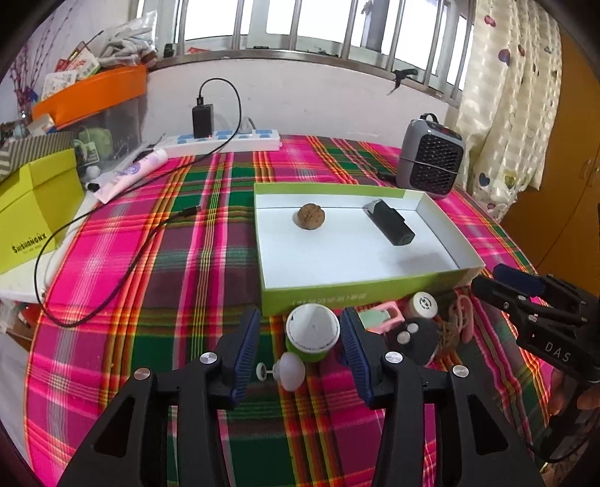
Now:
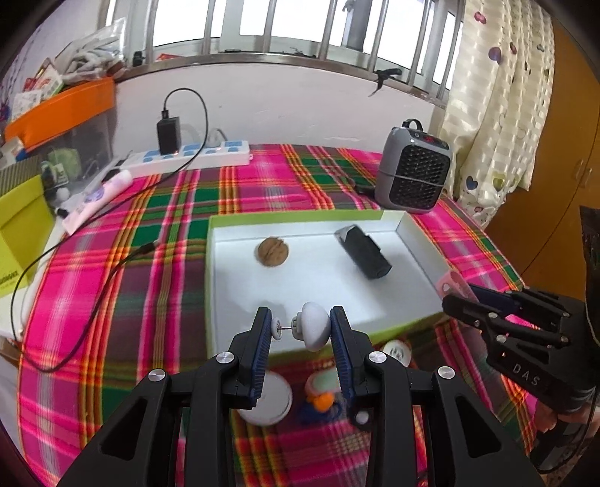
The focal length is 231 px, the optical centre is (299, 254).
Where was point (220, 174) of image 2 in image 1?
[253, 157]
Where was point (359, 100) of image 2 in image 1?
[378, 97]
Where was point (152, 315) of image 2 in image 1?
[195, 268]
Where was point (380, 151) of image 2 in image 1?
[399, 144]
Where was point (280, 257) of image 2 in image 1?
[318, 220]
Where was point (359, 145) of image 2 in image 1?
[379, 140]
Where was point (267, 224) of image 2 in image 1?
[305, 195]
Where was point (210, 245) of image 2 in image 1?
[255, 208]
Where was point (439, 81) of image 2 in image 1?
[452, 81]
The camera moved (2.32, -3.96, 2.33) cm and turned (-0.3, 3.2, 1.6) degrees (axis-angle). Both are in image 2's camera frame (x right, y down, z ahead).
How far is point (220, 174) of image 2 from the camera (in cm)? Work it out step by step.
Same point in image 1: (253, 157)
Lens distortion: too large to triangulate
Estimated depth ≈ 34.9 cm
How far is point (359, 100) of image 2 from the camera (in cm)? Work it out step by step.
Same point in image 1: (378, 97)
Lens distortion: too large to triangulate
Estimated depth ≈ 48.8 cm
